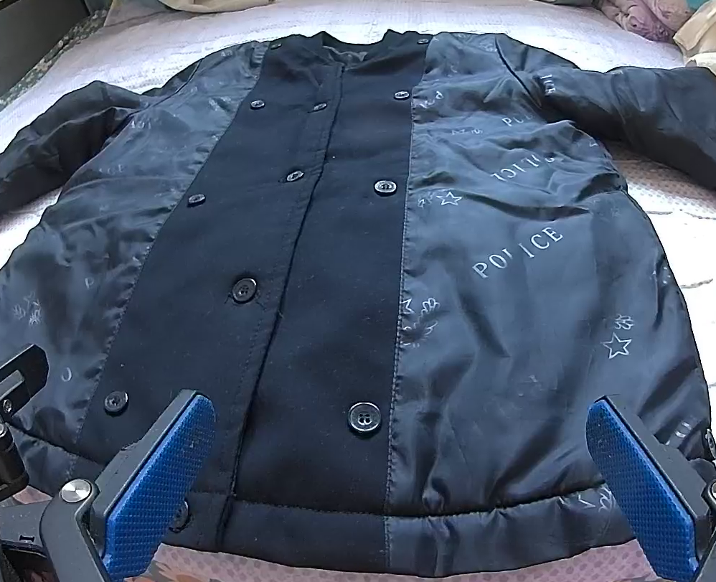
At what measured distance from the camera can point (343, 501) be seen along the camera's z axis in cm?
16.5

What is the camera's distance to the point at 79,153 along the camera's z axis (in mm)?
390

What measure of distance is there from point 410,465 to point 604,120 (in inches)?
12.14

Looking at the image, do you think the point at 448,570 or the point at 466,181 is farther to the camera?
the point at 466,181

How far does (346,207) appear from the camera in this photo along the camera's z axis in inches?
11.26

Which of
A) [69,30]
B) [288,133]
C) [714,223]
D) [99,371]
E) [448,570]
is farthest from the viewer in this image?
[69,30]

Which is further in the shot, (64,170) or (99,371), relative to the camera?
(64,170)

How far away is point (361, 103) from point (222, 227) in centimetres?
20.8

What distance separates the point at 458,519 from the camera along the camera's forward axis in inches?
6.17

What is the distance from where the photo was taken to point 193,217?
302 millimetres

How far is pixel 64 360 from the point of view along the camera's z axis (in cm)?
23.0

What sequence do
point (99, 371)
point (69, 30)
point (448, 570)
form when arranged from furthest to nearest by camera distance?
point (69, 30) → point (99, 371) → point (448, 570)

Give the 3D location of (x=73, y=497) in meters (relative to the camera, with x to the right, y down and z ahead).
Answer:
(-0.057, 0.041, 0.067)

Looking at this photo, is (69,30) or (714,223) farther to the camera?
(69,30)

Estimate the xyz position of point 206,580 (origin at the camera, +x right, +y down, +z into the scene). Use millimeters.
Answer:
(-76, 139, 173)

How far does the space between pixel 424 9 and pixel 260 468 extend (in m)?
0.80

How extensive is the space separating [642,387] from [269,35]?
73.6 cm

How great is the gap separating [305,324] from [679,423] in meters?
0.18

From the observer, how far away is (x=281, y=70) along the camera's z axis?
0.48 metres

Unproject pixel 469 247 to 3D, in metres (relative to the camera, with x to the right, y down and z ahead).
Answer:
(0.062, -0.024, 0.241)

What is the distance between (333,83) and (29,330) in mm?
384

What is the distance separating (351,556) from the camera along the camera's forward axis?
0.15 metres

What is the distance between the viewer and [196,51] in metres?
0.66
